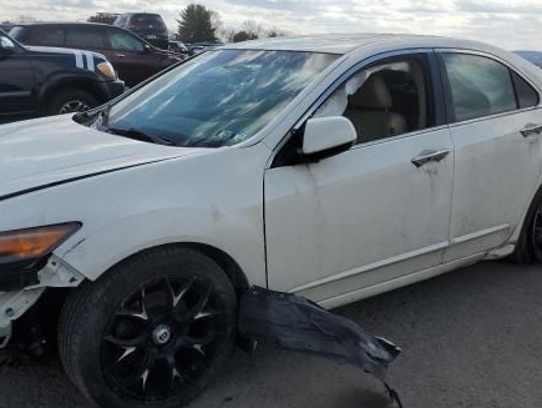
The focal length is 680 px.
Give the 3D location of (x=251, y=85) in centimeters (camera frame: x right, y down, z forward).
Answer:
(-10, -60, 347)

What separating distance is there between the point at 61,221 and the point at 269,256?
3.10ft

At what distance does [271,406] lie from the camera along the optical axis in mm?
2944

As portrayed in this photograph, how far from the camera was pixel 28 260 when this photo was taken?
2411 mm

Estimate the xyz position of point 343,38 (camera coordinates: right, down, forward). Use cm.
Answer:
(42, -97, 401)

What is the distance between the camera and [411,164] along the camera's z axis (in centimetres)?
345

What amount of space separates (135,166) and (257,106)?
2.56ft

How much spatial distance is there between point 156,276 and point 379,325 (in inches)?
61.1

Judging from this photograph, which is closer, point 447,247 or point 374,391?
point 374,391

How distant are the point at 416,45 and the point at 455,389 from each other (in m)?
1.83

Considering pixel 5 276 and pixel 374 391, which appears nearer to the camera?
pixel 5 276

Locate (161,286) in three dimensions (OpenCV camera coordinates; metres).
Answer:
(-0.44, 0.33, 2.73)

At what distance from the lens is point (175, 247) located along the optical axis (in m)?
2.73

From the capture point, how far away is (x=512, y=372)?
3.28 metres

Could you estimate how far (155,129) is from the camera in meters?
3.37

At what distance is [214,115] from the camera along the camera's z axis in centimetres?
333

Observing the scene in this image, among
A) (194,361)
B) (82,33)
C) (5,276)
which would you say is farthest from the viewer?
(82,33)

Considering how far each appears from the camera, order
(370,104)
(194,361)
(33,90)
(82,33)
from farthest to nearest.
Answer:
(82,33) → (33,90) → (370,104) → (194,361)

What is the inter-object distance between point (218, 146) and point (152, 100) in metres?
0.91

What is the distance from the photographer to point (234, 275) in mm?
2988

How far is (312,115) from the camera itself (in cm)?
318

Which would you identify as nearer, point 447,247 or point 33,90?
point 447,247

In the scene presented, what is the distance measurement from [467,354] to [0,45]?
22.0ft
